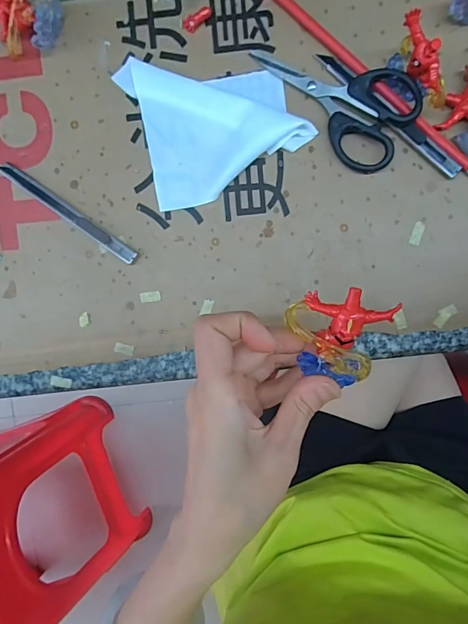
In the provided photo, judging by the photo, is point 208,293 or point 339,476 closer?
point 208,293

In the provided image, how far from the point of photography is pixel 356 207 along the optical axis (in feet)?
1.031

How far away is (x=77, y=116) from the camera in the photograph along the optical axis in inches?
13.32

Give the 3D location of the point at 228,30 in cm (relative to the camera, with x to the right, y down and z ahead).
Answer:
(-0.3, -21.1, 32.8)

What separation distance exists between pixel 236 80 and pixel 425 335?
0.802ft

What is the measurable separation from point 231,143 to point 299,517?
31.6 centimetres

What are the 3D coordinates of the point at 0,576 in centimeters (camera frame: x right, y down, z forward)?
(-38.3, 43.8, 67.1)

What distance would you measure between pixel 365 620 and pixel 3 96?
46.2 cm

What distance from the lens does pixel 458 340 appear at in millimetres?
313

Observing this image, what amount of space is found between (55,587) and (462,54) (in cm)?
98.0

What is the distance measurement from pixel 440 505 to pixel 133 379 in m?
0.294

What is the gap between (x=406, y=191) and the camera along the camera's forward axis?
1.018ft

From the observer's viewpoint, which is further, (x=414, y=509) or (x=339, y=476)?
(x=339, y=476)

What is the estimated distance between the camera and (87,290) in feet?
1.089

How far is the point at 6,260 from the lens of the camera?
339mm

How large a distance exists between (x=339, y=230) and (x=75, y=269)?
208 millimetres

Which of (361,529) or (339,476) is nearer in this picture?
(361,529)

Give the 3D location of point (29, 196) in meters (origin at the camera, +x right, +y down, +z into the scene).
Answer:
(-0.159, -0.089, 0.340)

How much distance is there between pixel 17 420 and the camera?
115.1cm

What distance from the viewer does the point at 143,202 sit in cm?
33.2

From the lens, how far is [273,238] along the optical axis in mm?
320
